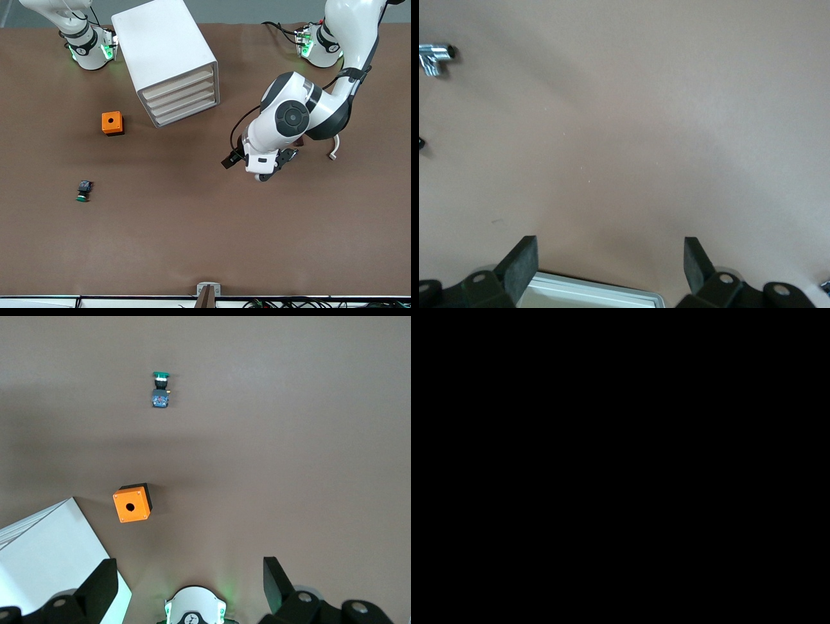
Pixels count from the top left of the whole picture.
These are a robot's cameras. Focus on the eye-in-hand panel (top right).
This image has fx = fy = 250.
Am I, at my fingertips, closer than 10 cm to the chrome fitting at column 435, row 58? no
